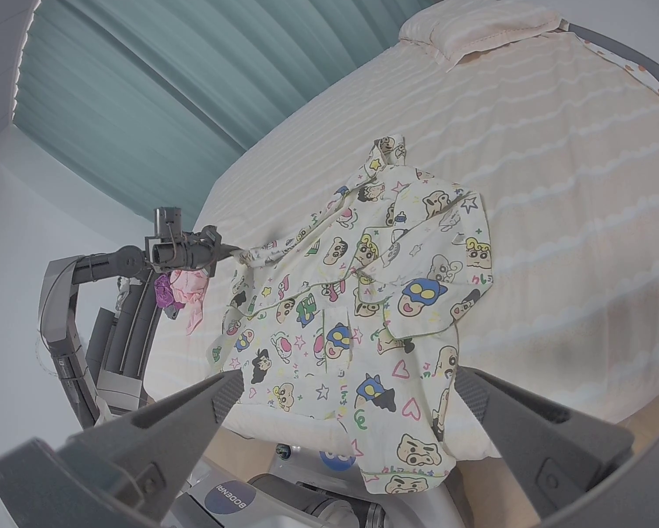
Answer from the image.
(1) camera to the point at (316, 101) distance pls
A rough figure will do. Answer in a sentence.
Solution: The camera is separated from the point at (316, 101) by 103 cm.
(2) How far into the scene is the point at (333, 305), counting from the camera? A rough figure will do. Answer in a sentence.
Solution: Relative to the camera, the point at (333, 305) sits at a depth of 34 cm.
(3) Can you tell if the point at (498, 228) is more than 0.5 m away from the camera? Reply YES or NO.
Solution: NO
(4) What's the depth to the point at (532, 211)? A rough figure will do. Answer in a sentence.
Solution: From the viewpoint of this photo, the point at (532, 211) is 21 cm away.
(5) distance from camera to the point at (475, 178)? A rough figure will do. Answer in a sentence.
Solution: The camera sees the point at (475, 178) at a depth of 28 cm.
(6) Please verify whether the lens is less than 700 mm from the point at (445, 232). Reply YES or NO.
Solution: YES
